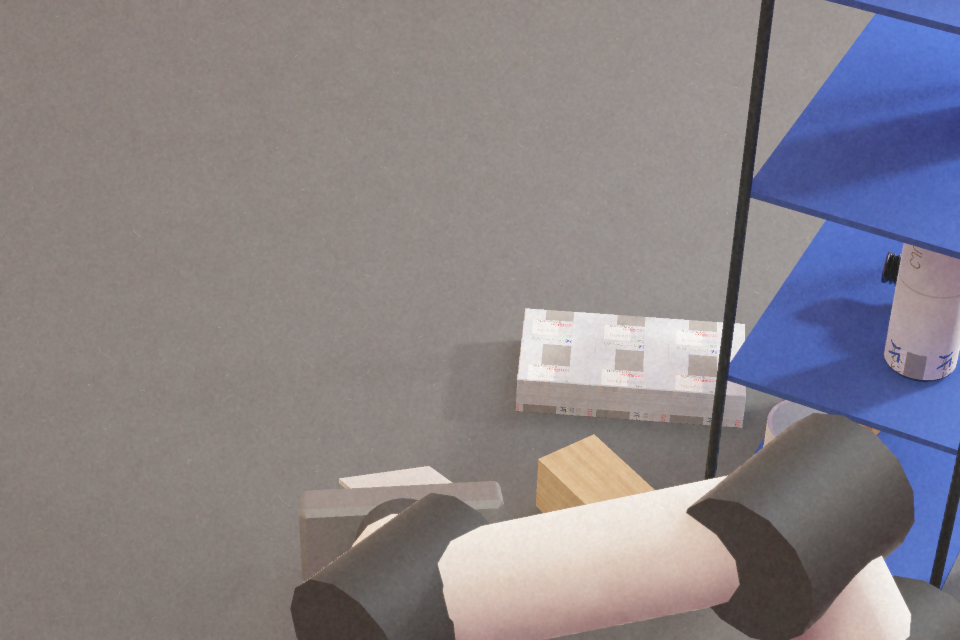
### Please report the distance between the lens and the box @ [624, 367]. (in m)
1.78 meters

### How far back from the lens is the spot at [326, 68]? (in m)
2.22 meters

### Depth to the can @ [925, 316], please. (in m)
1.53 meters

### depth of the spot at [388, 563]
(in m)
1.29 meters

